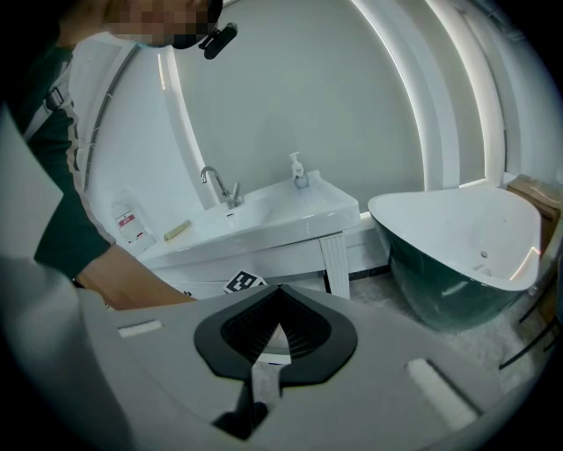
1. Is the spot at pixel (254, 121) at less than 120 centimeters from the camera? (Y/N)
Y.
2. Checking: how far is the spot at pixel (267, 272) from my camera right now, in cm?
Roughly 32.1 centimeters.
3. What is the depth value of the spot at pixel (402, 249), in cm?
Roughly 25.8 centimeters.
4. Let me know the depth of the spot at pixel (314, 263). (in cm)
Roughly 29.3 centimeters.
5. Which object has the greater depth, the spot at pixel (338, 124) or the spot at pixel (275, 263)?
The spot at pixel (338, 124).
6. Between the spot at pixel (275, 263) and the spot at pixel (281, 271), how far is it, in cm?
Roughly 2.9 centimeters.
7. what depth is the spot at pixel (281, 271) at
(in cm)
Roughly 31.3 centimeters.
